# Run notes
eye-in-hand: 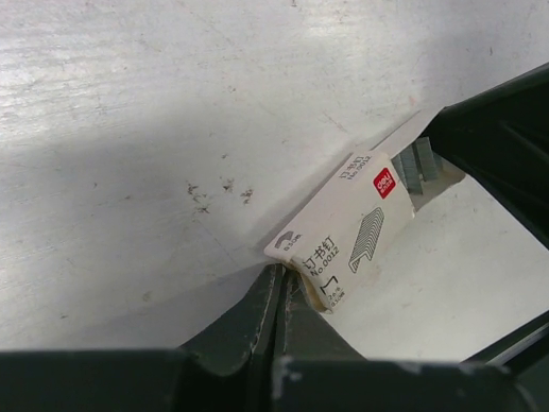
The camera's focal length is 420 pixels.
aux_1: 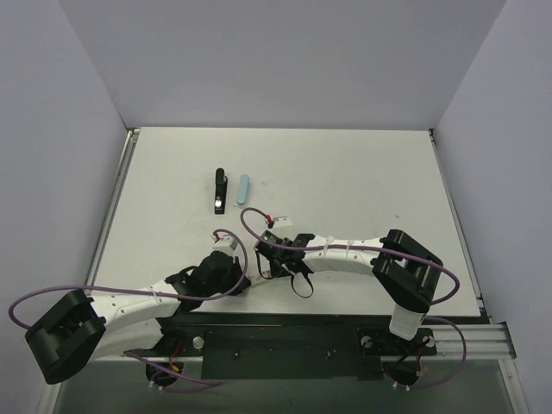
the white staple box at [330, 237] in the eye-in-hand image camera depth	134mm
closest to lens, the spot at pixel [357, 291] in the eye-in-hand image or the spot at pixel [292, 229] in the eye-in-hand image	the spot at pixel [292, 229] in the eye-in-hand image
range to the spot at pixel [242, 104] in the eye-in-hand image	138mm
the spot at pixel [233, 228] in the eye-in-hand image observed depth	143mm
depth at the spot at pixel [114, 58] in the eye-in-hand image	121mm
